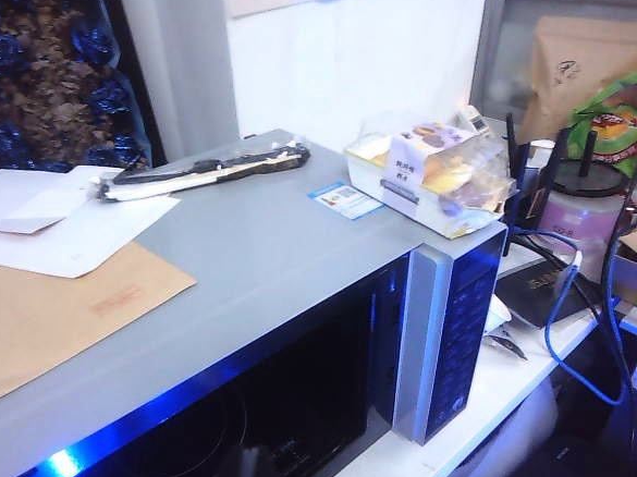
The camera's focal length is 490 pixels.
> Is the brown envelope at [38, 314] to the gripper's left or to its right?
left
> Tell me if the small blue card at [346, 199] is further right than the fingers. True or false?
true
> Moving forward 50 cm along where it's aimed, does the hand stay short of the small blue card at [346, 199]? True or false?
false
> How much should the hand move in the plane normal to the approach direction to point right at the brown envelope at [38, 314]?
16.9 cm left, 11.9 cm down
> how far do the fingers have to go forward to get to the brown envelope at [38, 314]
21.0 cm
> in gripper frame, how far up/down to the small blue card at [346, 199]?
10.0 cm down
